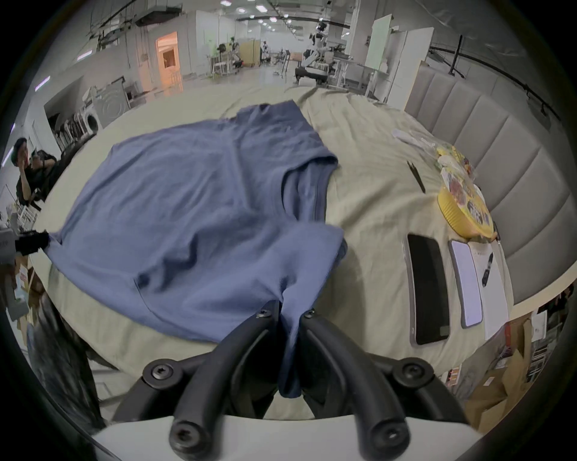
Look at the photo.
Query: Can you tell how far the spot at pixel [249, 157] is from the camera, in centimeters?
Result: 28.8 centimeters.
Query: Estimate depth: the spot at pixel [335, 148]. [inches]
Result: 13.0 inches.
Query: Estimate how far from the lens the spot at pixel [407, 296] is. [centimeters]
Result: 17.8 centimeters.
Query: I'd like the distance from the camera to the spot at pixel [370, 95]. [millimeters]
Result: 2710 millimeters.
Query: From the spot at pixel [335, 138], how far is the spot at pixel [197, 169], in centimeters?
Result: 30.6 centimeters.
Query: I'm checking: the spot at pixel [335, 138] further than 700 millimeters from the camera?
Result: No.
